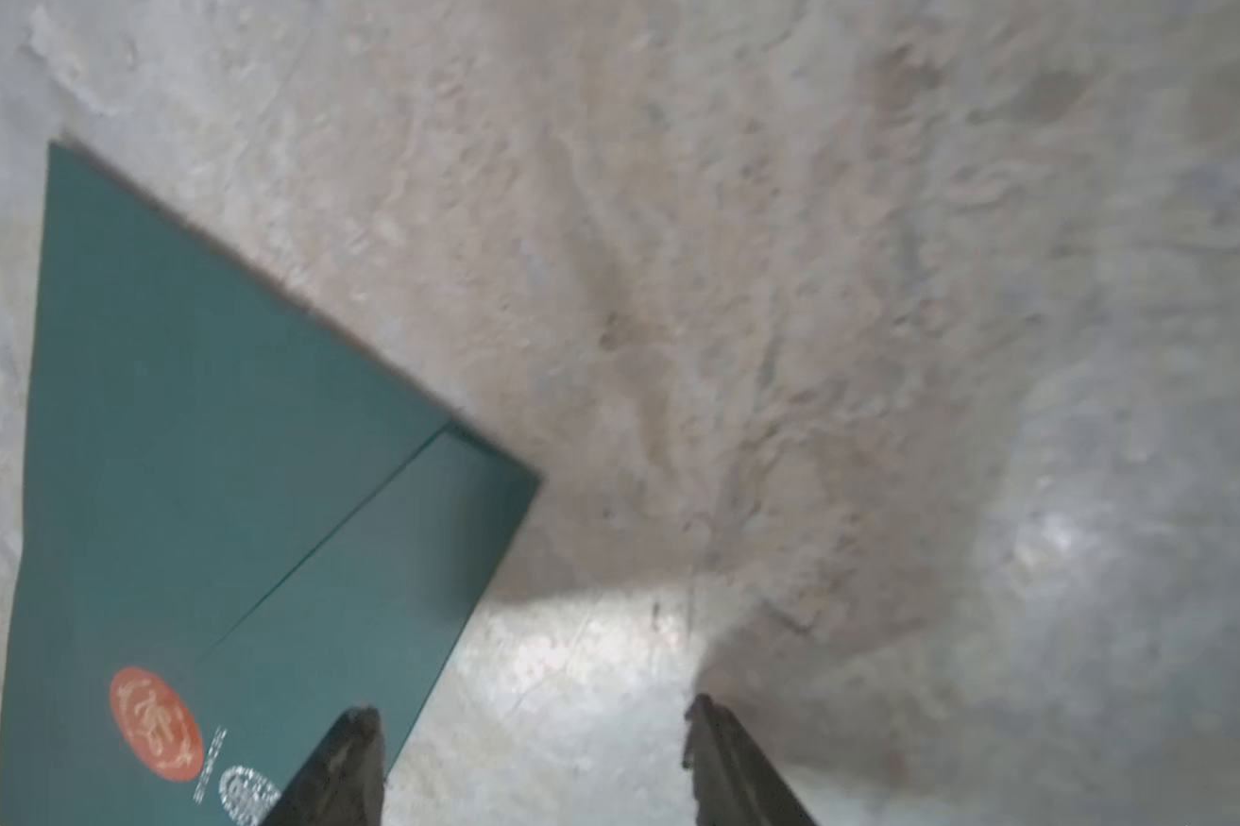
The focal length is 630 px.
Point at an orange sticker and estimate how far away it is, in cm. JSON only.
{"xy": [157, 725], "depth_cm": 16.2}
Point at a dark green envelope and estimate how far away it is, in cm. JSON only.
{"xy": [270, 520], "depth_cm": 12.7}
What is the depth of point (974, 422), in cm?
7.5
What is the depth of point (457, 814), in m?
0.127
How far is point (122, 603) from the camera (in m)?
0.154
